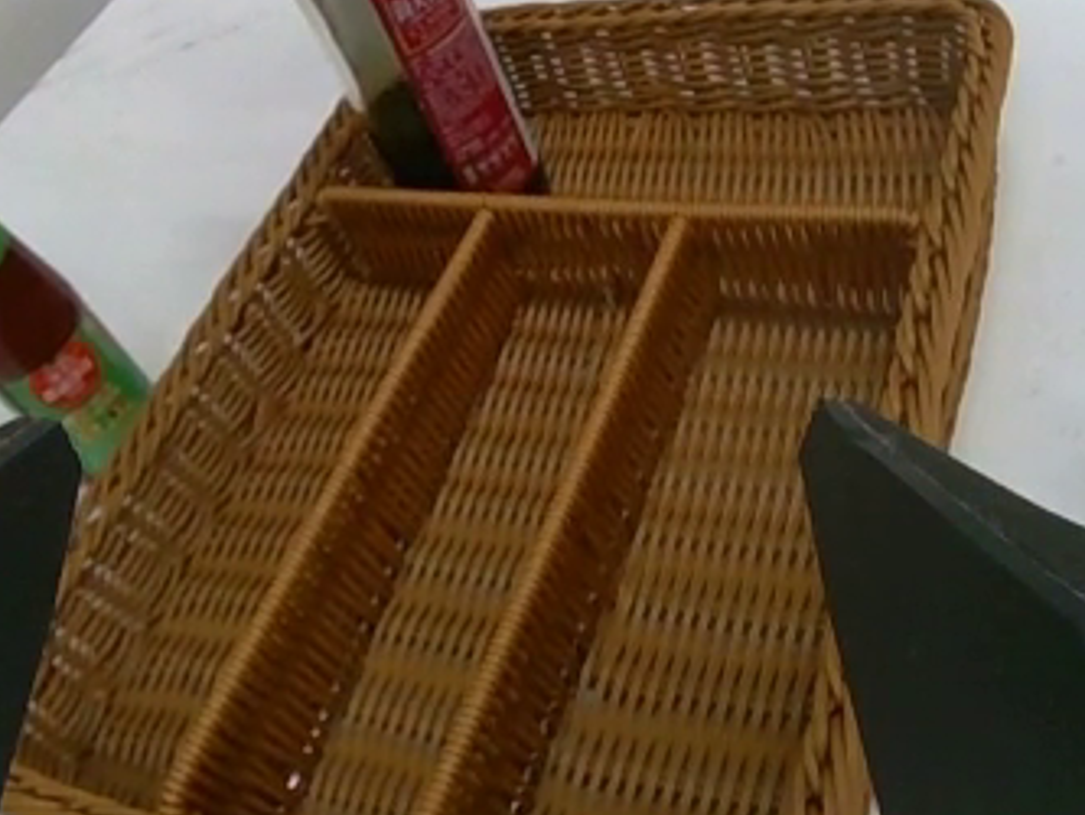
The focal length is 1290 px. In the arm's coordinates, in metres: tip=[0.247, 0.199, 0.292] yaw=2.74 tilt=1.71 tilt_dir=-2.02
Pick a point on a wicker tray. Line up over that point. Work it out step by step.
Wicker tray: pixel (441, 679)
Spot straight below the gripper: below the picture
Offset right in the picture ≈ -0.105 m
Offset up in the picture ≈ 0.135 m
Picture right, in the arm's axes = (cos(yaw), sin(yaw)) = (cos(2.74), sin(2.74)) = (-0.920, 0.391)
Picture up, in the arm's axes = (-sin(yaw), cos(yaw)) = (-0.391, -0.920)
Move = offset right * picture right + offset up * picture up = -0.105 * (-0.920, 0.391) + 0.135 * (-0.391, -0.920) = (0.044, -0.165) m
Goal = tip + move = (0.247, 0.199) + (0.044, -0.165) = (0.291, 0.034) m
Length of the move = sqrt(0.044^2 + (-0.165)^2) = 0.171 m
Lined up to begin with (within 0.02 m)? 0.171 >= 0.02, so no
